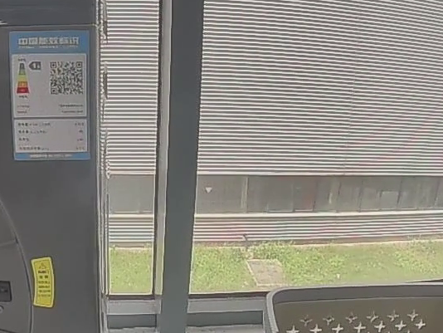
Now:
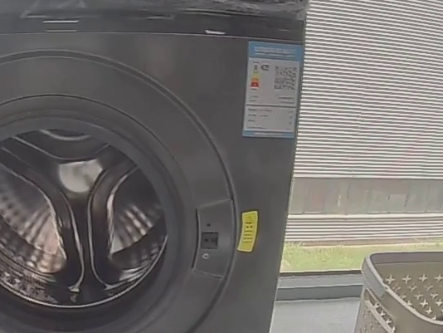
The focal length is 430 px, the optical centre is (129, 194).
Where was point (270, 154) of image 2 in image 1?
[58, 181]
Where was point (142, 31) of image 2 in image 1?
out of view
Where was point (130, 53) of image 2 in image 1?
out of view
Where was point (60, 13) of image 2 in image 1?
out of view
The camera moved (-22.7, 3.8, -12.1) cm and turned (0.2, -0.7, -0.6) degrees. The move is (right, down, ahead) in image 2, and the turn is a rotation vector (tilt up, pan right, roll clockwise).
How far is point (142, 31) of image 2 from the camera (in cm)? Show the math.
Same point in image 1: out of view, so can't triangulate
Depth ≈ 45.1 cm
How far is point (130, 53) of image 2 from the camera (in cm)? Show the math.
Same point in image 1: out of view, so can't triangulate
Depth ≈ 46.0 cm
